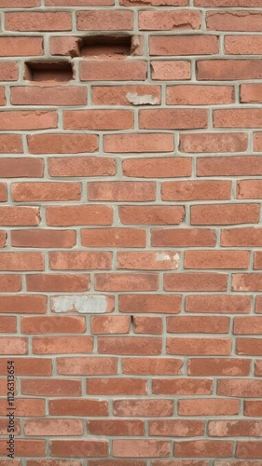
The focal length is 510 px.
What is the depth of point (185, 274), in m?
1.444
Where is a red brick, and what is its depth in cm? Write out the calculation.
Location: (48, 95)
Endpoints: (11, 95), (86, 96)
Apparent size = √((86 − 11)² + (96 − 95)²) = 75 px
True size ≈ 20.3 cm
Distance from the camera = focal length × true size ÷ apparent size = 510 × 20.3 ÷ 75 = 138.0 cm
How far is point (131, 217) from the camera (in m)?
1.428
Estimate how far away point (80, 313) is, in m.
1.457
